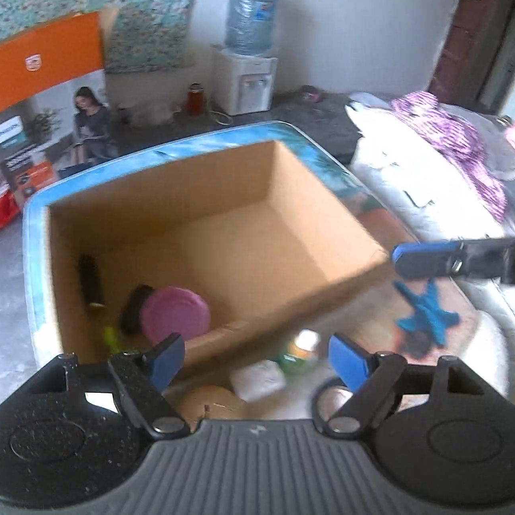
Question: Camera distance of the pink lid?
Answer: Approximately 13.3 in.

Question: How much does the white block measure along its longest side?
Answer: close to 2.0 in

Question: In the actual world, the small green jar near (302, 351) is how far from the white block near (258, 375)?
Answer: About 1.9 in, straight-line.

